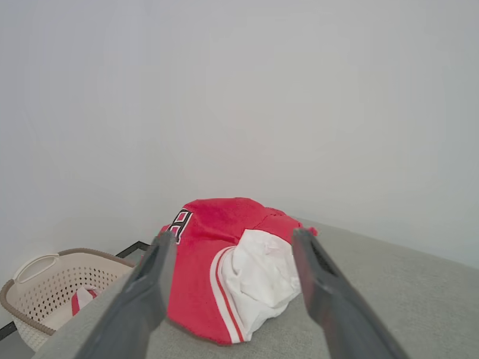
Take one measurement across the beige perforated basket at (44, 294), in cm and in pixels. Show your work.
Real span ≈ 24.6 cm
Endpoints: (13, 321), (96, 250)
Span in pixels = √((96 - 13)² + (321 - 250)²) = 109 px
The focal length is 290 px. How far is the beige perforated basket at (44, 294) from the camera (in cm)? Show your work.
Depth = focal length × real span / span in pixels = 290 × 24.6 / 109 = 65.4 cm
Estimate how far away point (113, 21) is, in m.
0.704
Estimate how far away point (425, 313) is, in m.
0.335
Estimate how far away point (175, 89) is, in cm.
77.1
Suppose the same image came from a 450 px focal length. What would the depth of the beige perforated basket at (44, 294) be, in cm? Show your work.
Depth = focal length × real span / span in pixels = 450 × 24.6 / 109 = 101.6 cm
